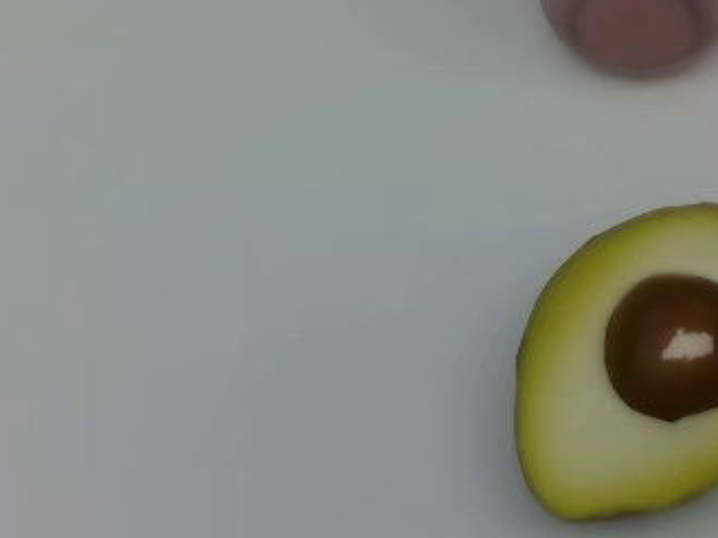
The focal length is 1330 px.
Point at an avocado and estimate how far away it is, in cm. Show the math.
Location: (666, 354)
Edges: (639, 217), (682, 502)
Apparent size = √((682 − 639)² + (502 − 217)²) = 288 px
Real size ≈ 6.5 cm
Distance = focal length × real size / apparent size = 1330 × 6.5 / 288 = 30.0 cm
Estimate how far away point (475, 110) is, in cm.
38.6
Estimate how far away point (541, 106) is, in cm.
38.5
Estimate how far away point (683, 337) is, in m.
0.291
